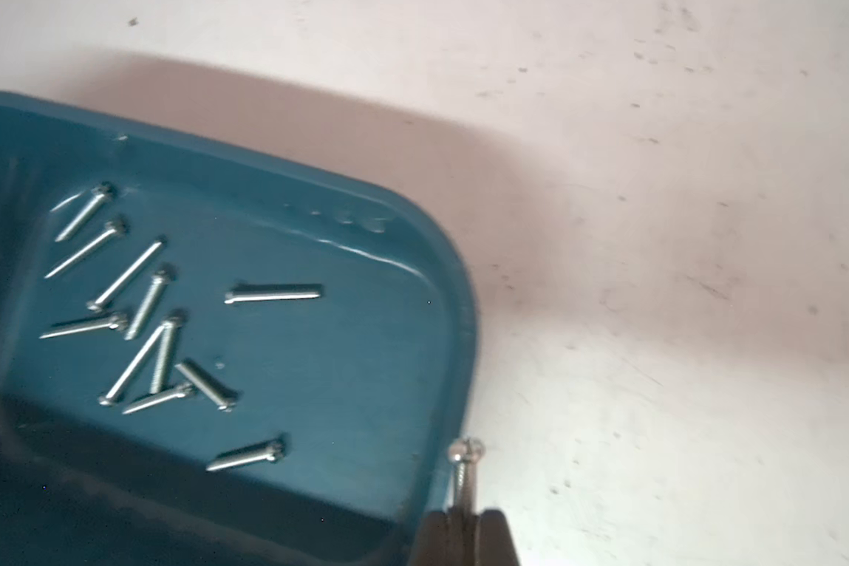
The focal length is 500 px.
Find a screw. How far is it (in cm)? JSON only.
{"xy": [101, 194], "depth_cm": 24.9}
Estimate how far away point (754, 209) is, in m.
0.23
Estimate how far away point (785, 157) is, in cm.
23.2
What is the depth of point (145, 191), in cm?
24.9
